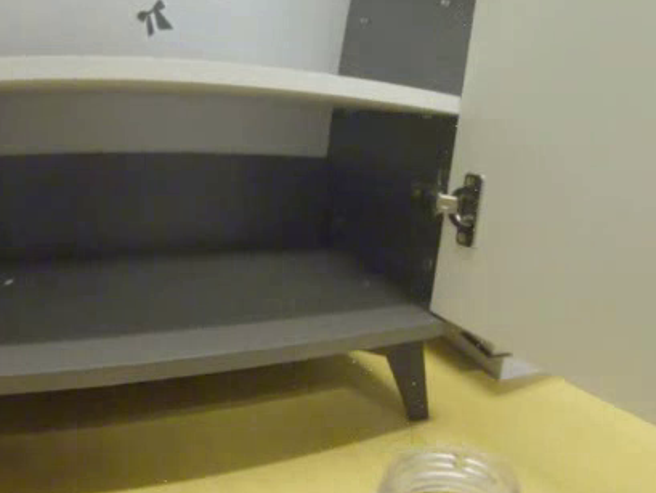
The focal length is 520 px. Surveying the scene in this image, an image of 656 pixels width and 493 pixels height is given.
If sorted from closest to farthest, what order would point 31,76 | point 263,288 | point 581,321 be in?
point 31,76, point 581,321, point 263,288

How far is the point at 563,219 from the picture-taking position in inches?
12.05

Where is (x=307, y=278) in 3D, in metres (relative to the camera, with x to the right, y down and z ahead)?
(-0.021, 0.035, 0.493)

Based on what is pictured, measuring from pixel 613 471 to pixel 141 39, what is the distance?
69.0cm

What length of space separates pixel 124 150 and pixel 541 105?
41.9 cm

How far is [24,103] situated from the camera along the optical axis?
1.512 feet

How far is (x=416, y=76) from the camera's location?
48.3 centimetres

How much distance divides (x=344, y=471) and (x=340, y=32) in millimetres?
565

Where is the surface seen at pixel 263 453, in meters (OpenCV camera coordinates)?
(-0.057, 0.187, 0.381)

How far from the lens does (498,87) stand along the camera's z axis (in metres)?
0.361

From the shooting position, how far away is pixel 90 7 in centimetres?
47.2

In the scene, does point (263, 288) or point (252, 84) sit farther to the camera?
point (263, 288)

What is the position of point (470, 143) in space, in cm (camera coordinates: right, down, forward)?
(11.1, -9.4, 38.7)

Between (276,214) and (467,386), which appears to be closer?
(467,386)

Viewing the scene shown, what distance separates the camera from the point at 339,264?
0.550 meters

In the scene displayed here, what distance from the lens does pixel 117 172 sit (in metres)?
0.524

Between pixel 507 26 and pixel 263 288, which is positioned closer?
pixel 507 26

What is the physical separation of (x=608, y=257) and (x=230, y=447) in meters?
0.327

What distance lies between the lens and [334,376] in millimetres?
518

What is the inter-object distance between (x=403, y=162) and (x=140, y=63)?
0.898 feet

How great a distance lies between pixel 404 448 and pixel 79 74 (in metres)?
0.398

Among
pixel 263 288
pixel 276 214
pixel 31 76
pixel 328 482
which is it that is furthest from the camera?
pixel 276 214

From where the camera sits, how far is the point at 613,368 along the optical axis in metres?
0.273
